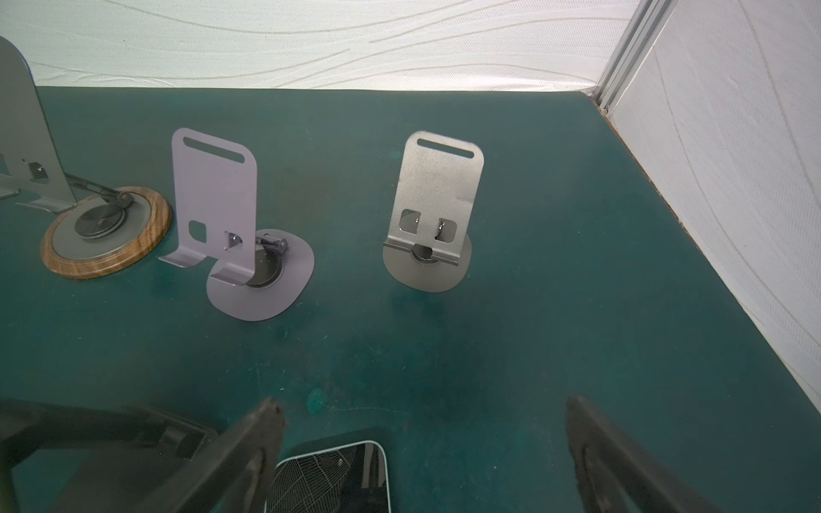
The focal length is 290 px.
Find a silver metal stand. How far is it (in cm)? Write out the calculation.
Location: (433, 209)
Endpoints: (393, 204), (468, 220)
Size in the image = √((468 − 393)² + (220 − 204)²) = 77 px
Real size ≈ 5.8 cm
Distance = focal length × real size / size in the image = 290 × 5.8 / 77 = 21.8 cm
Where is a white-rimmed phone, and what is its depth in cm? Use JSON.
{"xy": [338, 480], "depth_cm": 18.2}
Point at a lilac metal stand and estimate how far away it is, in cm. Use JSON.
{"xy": [222, 213], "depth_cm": 18.9}
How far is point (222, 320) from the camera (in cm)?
23.3
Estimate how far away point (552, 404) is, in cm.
21.6
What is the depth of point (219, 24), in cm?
36.6
